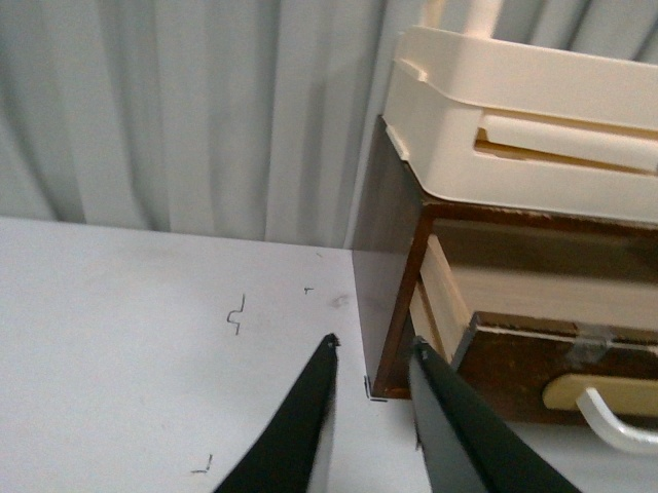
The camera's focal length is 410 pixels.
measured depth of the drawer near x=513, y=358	20 cm
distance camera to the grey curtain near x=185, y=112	50 cm
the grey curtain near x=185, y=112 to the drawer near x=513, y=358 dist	46 cm
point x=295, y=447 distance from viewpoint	6 cm
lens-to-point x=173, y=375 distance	39 cm
